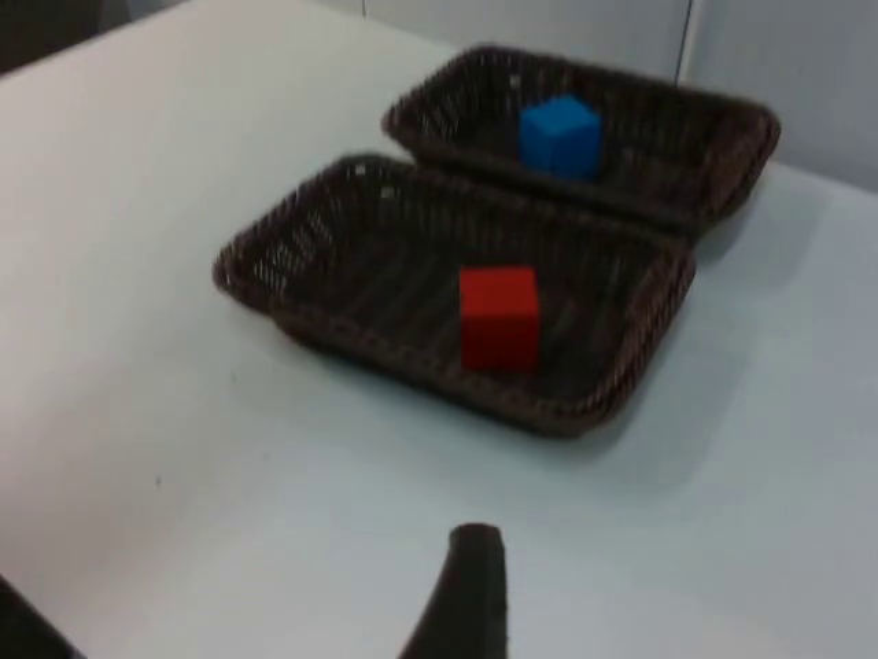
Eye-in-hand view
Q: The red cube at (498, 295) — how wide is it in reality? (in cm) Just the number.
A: 5
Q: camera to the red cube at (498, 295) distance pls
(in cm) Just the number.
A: 53
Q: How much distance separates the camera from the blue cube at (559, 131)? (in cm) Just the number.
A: 67
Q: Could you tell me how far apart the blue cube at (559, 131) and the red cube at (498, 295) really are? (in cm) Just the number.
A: 20
